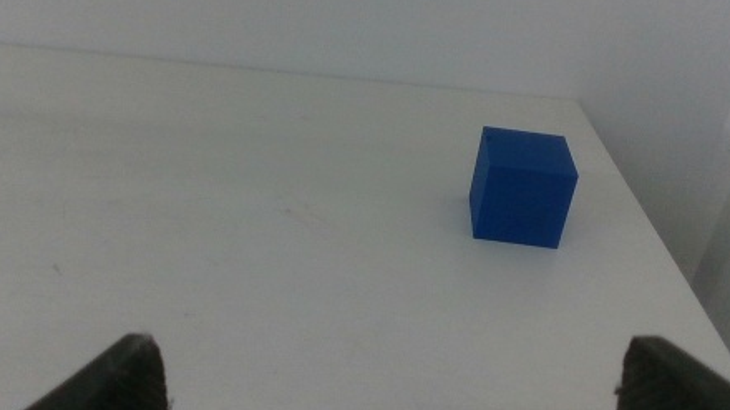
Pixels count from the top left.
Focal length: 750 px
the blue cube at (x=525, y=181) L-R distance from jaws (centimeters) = 8.8 right
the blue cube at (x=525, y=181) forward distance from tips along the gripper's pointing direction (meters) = 0.304
